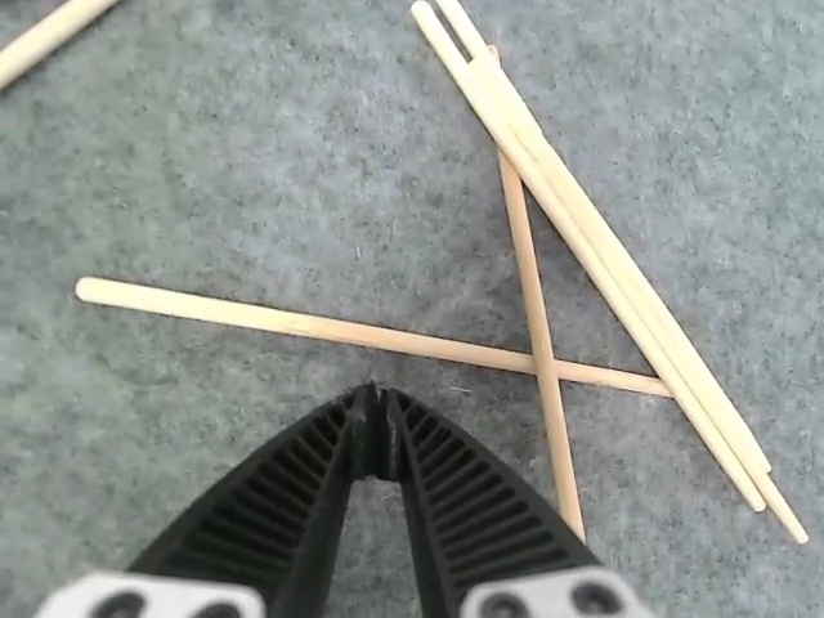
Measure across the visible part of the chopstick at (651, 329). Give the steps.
Physical size ~ 18.5 cm
Opposite edges: (471, 63), (784, 525)
Size in pixels = sqrt((784 - 471)**2 + (525 - 63)**2) = 558 px
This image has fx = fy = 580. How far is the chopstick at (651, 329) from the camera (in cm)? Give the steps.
Distance = focal length * physical size / size in pixels = 580 * 18.5 / 558 = 19.2 cm
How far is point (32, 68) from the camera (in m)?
0.138
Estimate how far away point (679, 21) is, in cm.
23.0
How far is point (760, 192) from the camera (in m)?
0.232
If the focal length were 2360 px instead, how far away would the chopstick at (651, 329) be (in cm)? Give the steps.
Distance = focal length * physical size / size in pixels = 2360 * 18.5 / 558 = 78.2 cm
